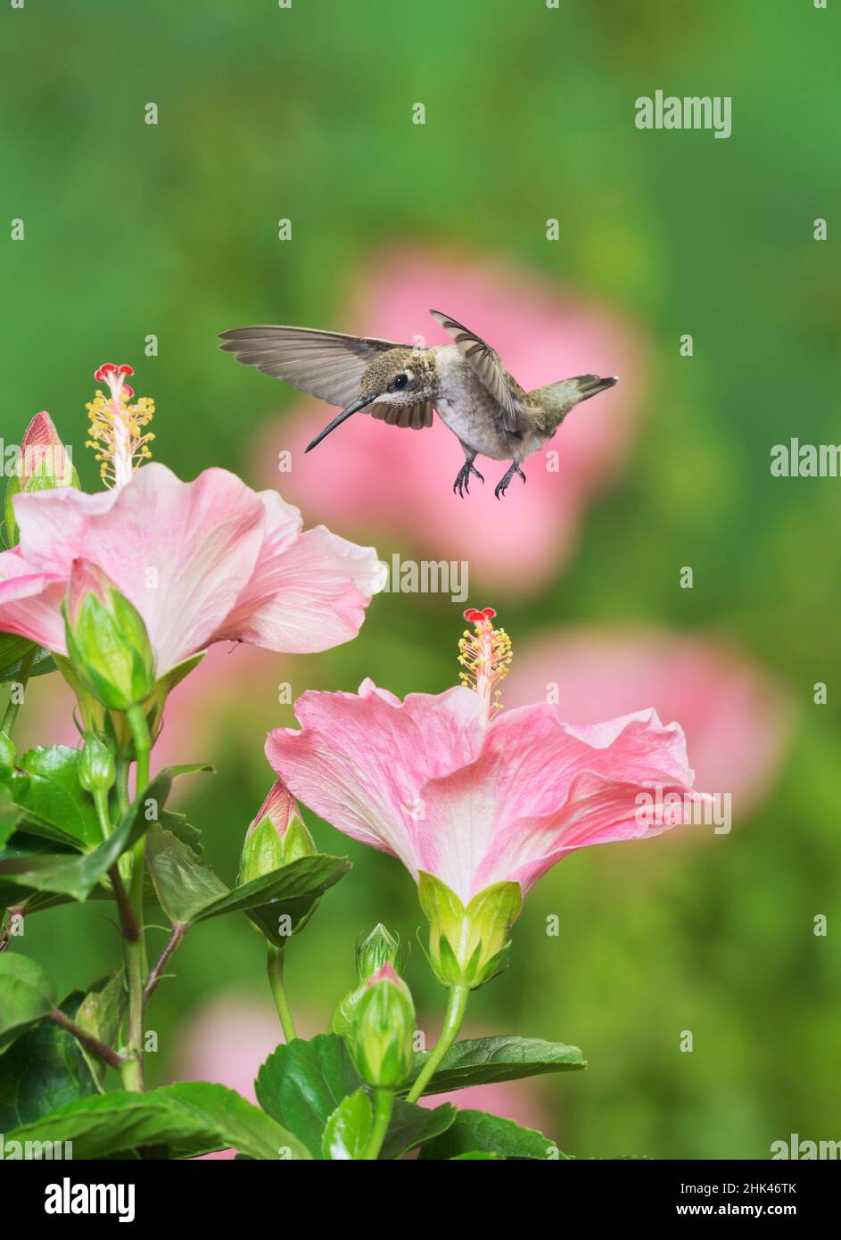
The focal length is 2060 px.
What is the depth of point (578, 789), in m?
0.52
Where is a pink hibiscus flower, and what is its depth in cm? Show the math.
Position in the image: (478, 772)
Endpoints: (269, 757), (690, 791)
Size in the image = sqrt((690 - 269)**2 + (791 - 757)**2) = 422 px
Physical size ~ 10.7 cm
Distance from the camera = focal length * physical size / size in the image = 2060 * 10.7 / 422 = 52.2 cm
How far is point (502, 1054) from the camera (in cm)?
52.8
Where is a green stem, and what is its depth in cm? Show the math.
Position in the image: (134, 903)
Endpoints: (134, 1089), (138, 706)
Size in the image = sqrt((138 - 134)**2 + (1089 - 706)**2) = 383 px
Physical size ~ 9.1 cm
Distance from the camera = focal length * physical size / size in the image = 2060 * 9.1 / 383 = 48.9 cm
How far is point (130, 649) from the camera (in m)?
0.49
